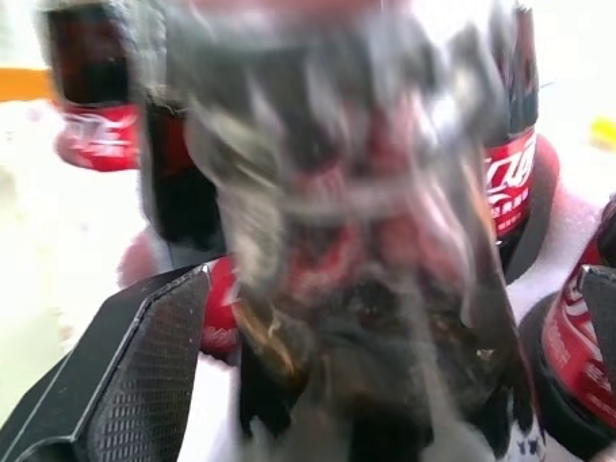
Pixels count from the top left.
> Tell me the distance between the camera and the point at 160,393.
72 mm
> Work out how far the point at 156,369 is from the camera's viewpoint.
72 mm
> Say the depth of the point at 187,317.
84 mm
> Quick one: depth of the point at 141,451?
66 mm
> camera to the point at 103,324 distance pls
70 mm
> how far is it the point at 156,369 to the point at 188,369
11 mm
